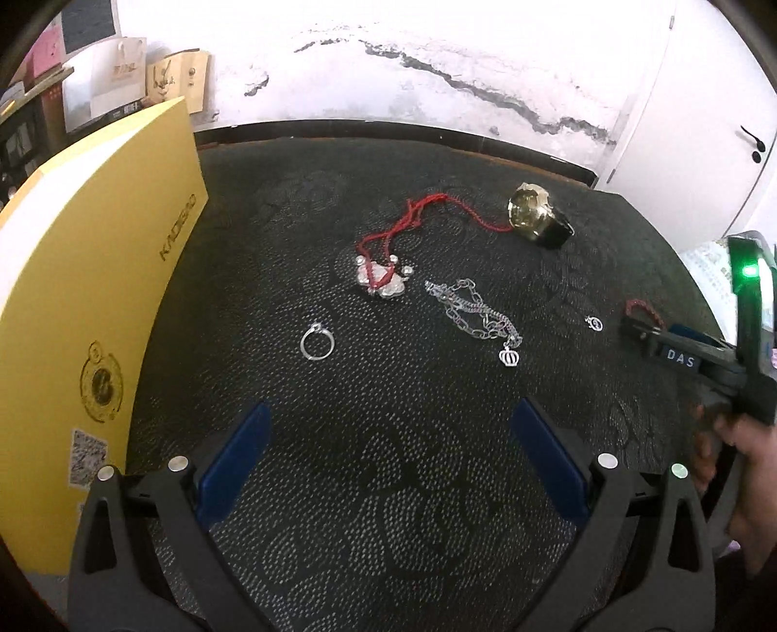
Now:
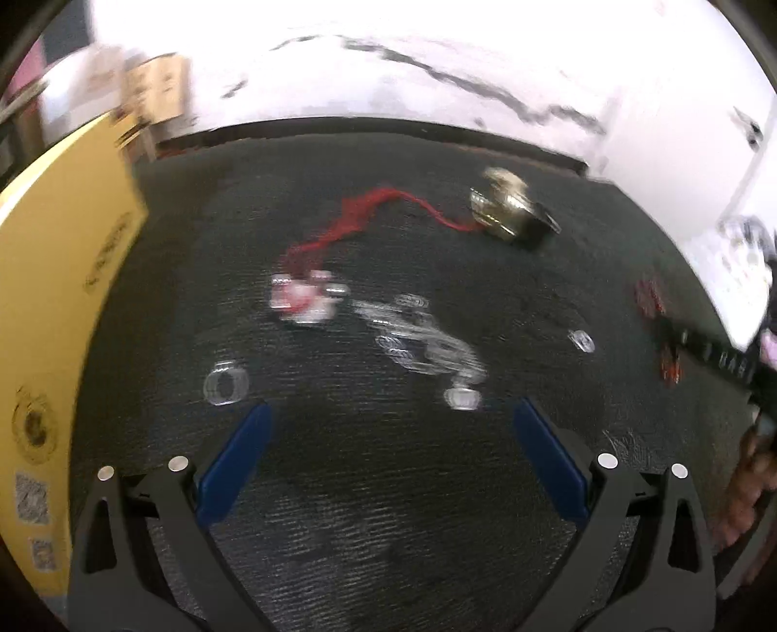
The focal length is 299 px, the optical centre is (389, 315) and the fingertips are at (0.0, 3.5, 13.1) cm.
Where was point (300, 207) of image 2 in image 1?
[357, 203]
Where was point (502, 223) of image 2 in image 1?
[531, 227]
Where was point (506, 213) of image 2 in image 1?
[532, 218]
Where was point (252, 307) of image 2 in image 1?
[334, 282]
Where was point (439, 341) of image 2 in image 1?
[491, 316]
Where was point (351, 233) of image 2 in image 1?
[410, 227]
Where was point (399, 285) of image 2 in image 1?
[455, 270]
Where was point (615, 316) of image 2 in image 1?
[620, 308]
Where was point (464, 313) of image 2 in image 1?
[507, 296]
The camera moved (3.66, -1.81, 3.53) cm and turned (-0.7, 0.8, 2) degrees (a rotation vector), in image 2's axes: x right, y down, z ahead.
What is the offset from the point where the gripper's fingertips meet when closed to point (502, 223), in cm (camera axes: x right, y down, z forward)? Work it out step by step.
Match in image 1: (531, 227)
Lens distortion: too large to triangulate
Estimated depth ≈ 19.4 cm
Right of the camera ≈ 8.0 cm
Down from the camera ≈ -6.5 cm
From the fingertips = (right, down, depth) − fingertips = (8.0, -6.5, 19.4) − (0.0, 3.5, 13.1) = (8.0, -10.0, 6.3) cm
Would the fingertips close on that exact spot? no
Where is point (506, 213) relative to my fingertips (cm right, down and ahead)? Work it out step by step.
Match in image 1: (532, 218)
Lens distortion: too large to triangulate
Estimated depth ≈ 18.8 cm
Right of the camera ≈ 8.1 cm
Down from the camera ≈ -7.1 cm
From the fingertips = (right, down, depth) − fingertips = (8.1, -7.1, 18.8) − (0.0, 3.5, 13.1) = (8.1, -10.6, 5.7) cm
Would the fingertips close on that exact spot? no
